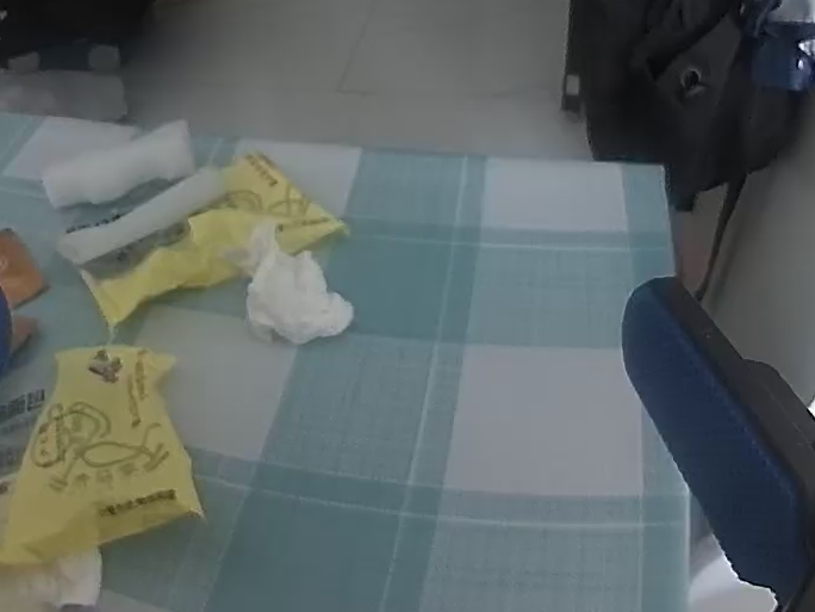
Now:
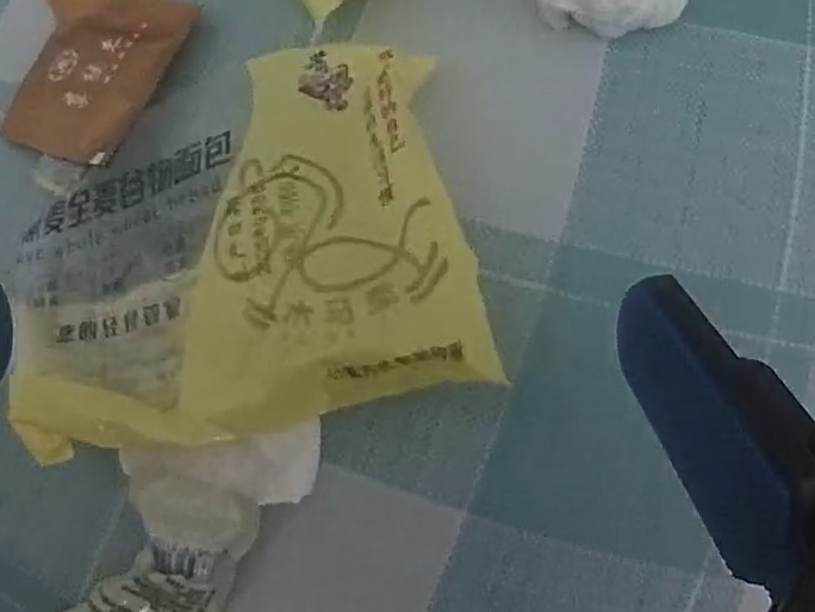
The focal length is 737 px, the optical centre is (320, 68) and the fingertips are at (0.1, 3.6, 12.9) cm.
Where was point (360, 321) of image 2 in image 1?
[115, 481]
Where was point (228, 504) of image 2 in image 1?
[38, 611]
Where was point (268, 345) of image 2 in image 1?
[61, 499]
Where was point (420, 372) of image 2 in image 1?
[152, 510]
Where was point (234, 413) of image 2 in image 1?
[41, 541]
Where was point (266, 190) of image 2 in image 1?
[64, 419]
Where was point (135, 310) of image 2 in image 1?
out of view
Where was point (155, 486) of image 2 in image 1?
out of view
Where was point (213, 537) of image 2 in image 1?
out of view
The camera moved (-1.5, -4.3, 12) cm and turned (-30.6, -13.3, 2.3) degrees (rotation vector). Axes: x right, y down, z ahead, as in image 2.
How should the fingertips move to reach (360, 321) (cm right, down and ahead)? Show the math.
In image 1: (115, 481)
Lens distortion: too large to triangulate
Estimated depth ≈ 14.2 cm
Right of the camera ≈ 0.8 cm
Down from the camera ≈ 5.1 cm
Offset = (right, down, depth) − fingertips = (0.8, 5.1, 14.2) − (0.1, 3.6, 12.9) = (0.7, 1.5, 1.3) cm
Is that point where the fingertips would close? maybe
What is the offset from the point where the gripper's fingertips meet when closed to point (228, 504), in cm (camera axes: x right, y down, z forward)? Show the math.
In image 1: (38, 611)
Lens distortion: too large to triangulate
Estimated depth ≈ 15.6 cm
Right of the camera ≈ -2.2 cm
Down from the camera ≈ 10.6 cm
Offset = (right, down, depth) − fingertips = (-2.2, 10.6, 15.6) − (0.1, 3.6, 12.9) = (-2.3, 7.0, 2.7) cm
Is that point where the fingertips would close? no
